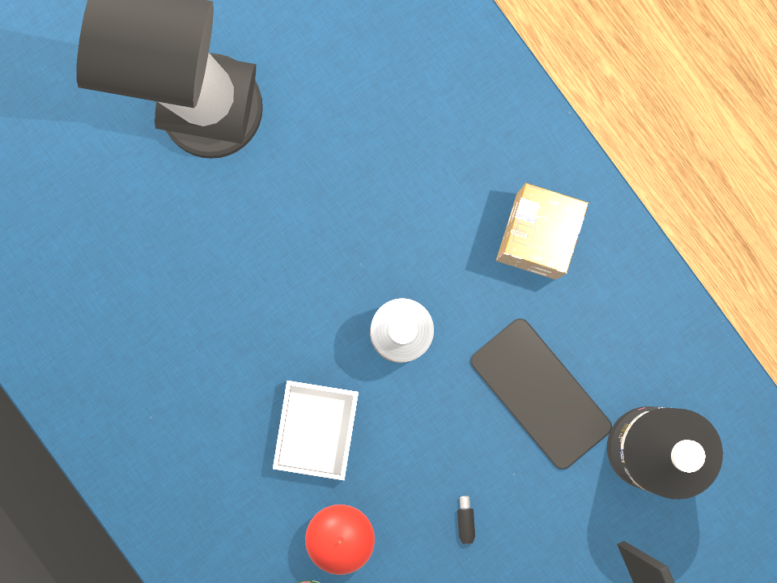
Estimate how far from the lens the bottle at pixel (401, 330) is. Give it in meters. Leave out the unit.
2.35
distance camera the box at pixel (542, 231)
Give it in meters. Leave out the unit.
2.36
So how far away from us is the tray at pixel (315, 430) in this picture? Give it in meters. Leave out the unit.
2.48
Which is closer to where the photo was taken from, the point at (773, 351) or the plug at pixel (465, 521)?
plug at pixel (465, 521)
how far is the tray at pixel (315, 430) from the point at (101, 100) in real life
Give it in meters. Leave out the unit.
0.42
